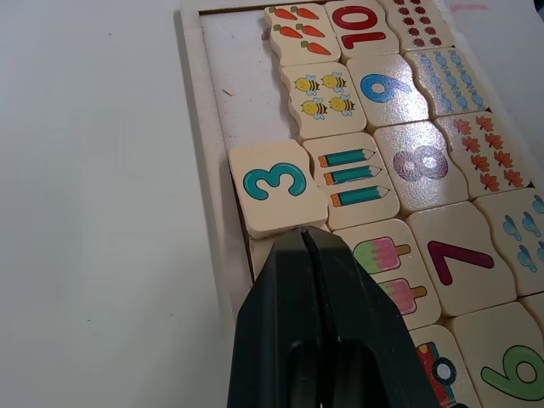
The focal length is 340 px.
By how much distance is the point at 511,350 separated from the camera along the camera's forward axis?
102 mm

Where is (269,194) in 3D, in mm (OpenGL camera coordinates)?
(-1, 3, -112)

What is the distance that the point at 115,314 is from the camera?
103mm

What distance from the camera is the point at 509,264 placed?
0.370 feet

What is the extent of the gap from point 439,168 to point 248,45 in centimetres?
9.6

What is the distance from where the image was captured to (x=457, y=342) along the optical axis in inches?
4.00

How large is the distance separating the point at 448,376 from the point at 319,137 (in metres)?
0.089

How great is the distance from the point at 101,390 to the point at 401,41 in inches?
6.95

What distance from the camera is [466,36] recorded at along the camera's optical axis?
0.162m

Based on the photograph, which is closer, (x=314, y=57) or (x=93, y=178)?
(x=93, y=178)

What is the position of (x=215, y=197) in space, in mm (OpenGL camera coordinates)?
(-19, 2, -117)

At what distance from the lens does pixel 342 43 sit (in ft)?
0.484

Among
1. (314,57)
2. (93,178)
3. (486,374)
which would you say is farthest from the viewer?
(314,57)

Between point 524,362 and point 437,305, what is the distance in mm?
30

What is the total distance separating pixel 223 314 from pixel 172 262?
0.94 inches

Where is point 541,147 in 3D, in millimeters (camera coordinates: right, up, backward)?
(113, 24, -138)

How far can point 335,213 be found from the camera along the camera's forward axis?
4.53 inches

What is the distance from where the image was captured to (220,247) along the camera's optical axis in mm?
110

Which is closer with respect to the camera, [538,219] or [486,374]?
[486,374]

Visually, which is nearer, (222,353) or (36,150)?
(222,353)

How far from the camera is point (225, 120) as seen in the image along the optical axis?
0.132 meters

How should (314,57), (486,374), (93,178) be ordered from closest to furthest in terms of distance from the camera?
1. (486,374)
2. (93,178)
3. (314,57)
